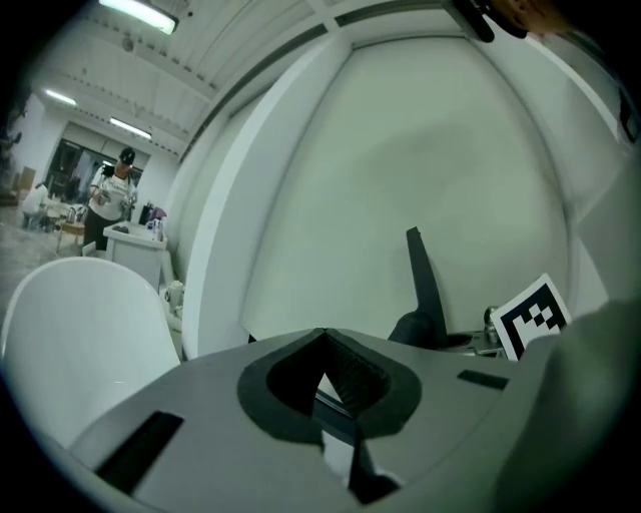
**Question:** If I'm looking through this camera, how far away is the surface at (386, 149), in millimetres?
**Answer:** Around 338 millimetres.

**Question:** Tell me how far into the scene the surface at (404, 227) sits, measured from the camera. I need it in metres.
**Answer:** Roughly 0.279 metres.

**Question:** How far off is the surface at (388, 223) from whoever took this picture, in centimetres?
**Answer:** Roughly 28.4 centimetres from the viewpoint.

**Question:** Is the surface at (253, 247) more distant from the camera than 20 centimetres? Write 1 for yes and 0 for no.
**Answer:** 1

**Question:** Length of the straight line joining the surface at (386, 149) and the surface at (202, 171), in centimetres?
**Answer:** Close to 191.1 centimetres.

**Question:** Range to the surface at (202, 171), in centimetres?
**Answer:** I'd say 131.6 centimetres.

